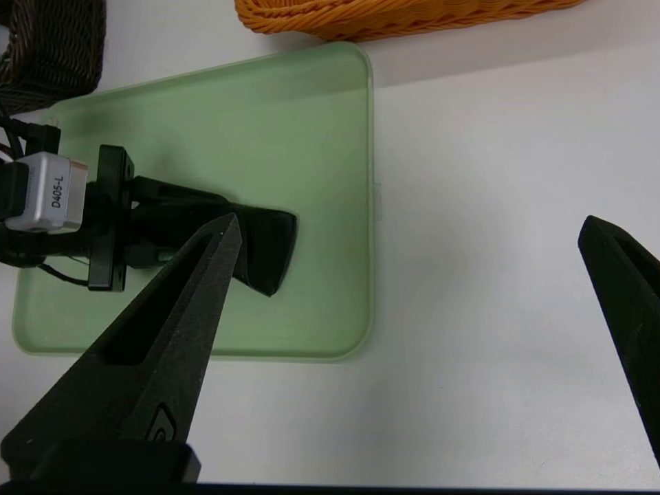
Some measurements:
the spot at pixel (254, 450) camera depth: 0.36 m
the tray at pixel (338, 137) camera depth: 0.38 m
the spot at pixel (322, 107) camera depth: 0.39 m
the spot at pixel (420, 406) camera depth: 0.32 m
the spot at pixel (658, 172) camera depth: 0.28 m
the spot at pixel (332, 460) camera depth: 0.34 m
